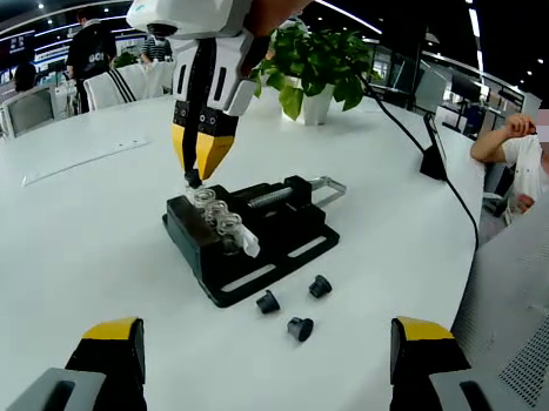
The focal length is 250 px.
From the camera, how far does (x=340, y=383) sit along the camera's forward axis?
0.136 metres

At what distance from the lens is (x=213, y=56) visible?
0.181 m

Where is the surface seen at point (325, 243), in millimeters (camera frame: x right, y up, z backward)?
(53, -40, -256)

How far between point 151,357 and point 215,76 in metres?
0.216

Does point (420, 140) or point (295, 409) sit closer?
point (295, 409)

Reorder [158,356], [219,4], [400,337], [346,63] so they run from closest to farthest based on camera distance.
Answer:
[400,337] → [219,4] → [158,356] → [346,63]

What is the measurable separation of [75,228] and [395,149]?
2.325 ft

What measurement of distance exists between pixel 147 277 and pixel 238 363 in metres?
0.113

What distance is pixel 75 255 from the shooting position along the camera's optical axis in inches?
7.82

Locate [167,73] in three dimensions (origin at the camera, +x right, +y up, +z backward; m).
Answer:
(-0.498, 0.636, -0.981)

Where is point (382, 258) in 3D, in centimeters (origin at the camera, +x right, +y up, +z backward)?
(11.9, -5.7, -25.0)

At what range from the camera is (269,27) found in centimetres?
15.5

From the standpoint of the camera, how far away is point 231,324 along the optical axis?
171mm

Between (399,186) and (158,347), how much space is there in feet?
1.428

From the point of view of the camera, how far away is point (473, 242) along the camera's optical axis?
0.954 ft

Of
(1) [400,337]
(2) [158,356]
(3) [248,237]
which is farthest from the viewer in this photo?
(3) [248,237]

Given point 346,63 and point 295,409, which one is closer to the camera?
point 295,409

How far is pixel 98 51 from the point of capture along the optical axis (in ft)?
4.861

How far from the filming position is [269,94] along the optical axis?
1.122 metres

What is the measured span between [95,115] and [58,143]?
320mm

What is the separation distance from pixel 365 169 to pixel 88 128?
0.765 meters

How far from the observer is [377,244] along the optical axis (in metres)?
0.269

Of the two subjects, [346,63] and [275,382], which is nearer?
[275,382]
